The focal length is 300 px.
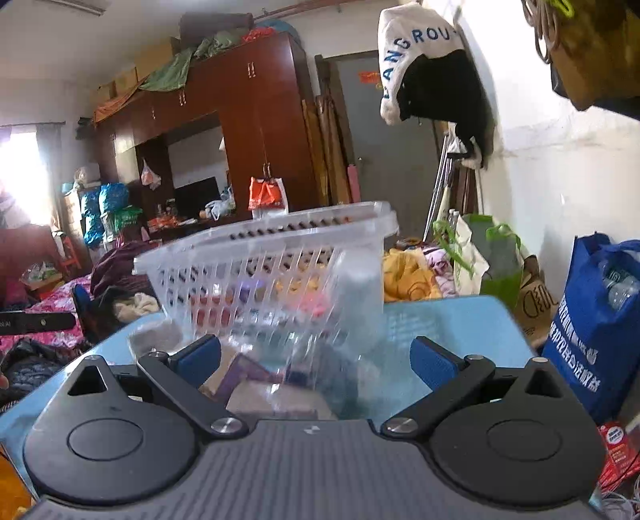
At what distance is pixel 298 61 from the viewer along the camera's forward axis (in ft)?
7.249

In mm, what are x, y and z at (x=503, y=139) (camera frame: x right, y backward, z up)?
(727, -915, 492)

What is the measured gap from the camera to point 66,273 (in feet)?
7.678

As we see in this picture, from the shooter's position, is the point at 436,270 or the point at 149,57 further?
the point at 149,57

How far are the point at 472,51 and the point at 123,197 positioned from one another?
10.900 feet

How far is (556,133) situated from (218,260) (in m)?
0.846

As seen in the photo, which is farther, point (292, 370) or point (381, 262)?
point (381, 262)

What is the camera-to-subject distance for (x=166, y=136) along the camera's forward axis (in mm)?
2706

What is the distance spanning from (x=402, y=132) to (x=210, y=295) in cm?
259.7

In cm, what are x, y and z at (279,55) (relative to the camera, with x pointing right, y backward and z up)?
(-31.8, -208.8, 180.9)

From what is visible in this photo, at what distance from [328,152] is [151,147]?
203.8cm

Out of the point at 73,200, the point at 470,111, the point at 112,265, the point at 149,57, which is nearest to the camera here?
the point at 470,111

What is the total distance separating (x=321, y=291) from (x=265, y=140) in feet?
7.922

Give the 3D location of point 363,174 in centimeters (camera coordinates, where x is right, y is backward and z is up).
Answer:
(41.8, -259.4, 82.8)

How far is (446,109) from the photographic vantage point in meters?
1.035

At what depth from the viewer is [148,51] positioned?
2264mm

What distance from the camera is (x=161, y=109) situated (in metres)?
2.447

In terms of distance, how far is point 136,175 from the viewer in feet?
9.072

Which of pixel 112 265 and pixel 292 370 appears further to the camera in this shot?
pixel 112 265

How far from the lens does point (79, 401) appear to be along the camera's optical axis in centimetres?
5.0

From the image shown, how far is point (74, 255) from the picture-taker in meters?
2.664

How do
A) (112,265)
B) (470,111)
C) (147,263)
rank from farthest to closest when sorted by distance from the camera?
(112,265) > (470,111) > (147,263)

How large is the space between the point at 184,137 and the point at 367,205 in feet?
10.825
